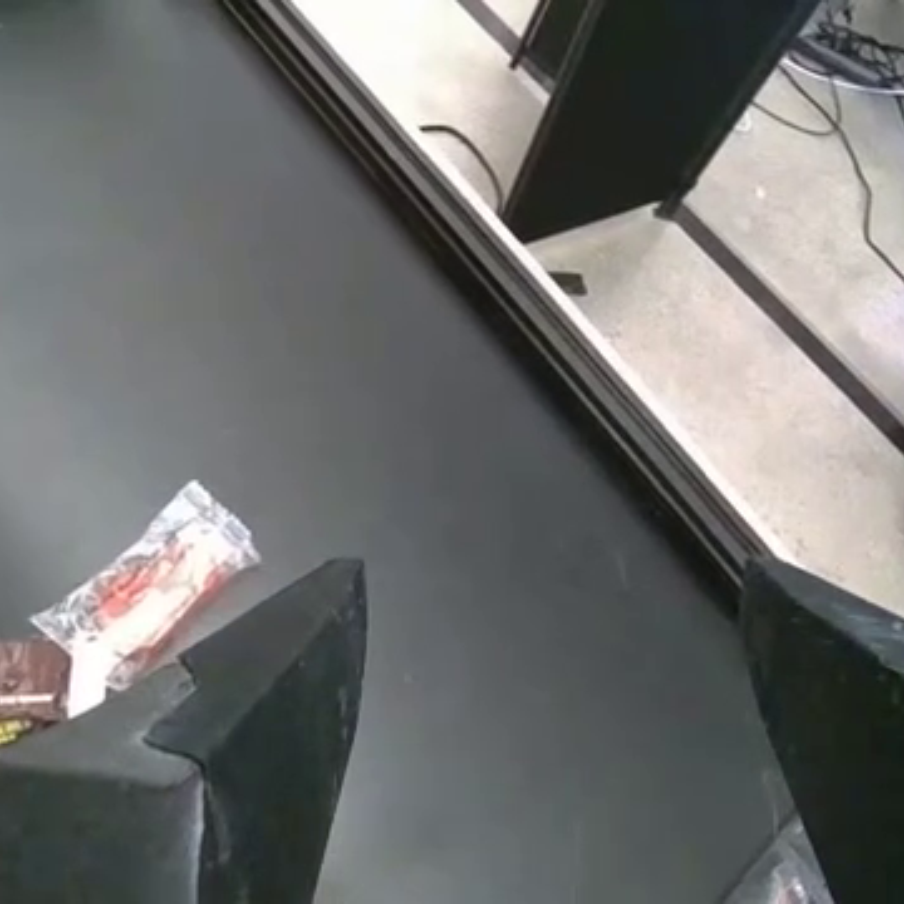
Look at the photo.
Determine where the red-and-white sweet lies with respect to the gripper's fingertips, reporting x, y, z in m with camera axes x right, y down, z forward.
[-0.122, 0.026, 0.170]
